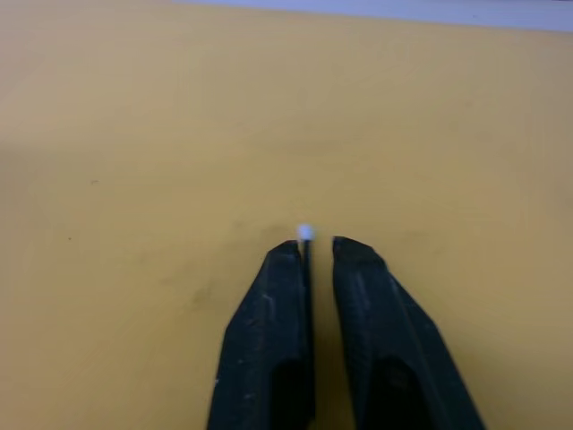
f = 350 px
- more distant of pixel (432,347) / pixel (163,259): Pixel (163,259)
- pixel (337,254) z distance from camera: 3.4 in
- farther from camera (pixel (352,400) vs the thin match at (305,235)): The thin match at (305,235)
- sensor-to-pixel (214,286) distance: 3.8 in
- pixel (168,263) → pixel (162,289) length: 0.3 in
